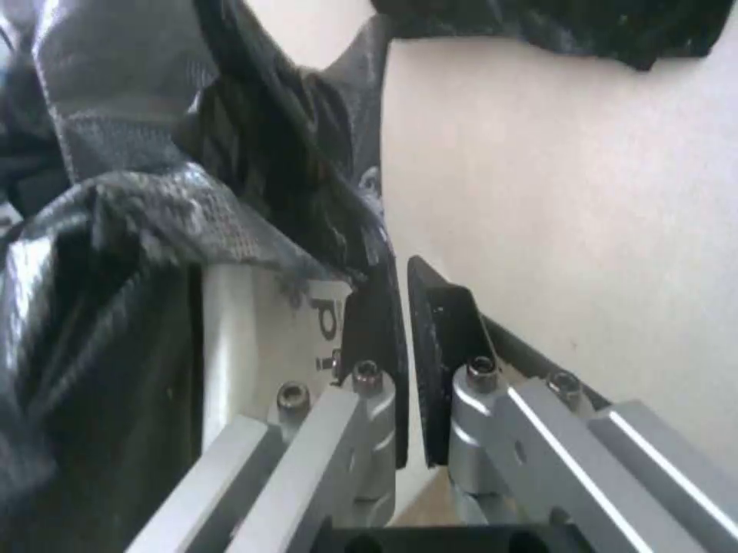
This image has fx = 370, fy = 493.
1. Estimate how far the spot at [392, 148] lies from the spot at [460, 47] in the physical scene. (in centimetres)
I'd say 18.1 centimetres.
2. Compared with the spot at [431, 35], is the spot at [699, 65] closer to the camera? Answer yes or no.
Yes
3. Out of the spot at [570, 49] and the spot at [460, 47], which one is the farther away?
My answer is the spot at [460, 47].
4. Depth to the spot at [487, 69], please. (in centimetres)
I'd say 38.3 centimetres.
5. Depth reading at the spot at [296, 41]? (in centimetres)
Approximately 57.1 centimetres.
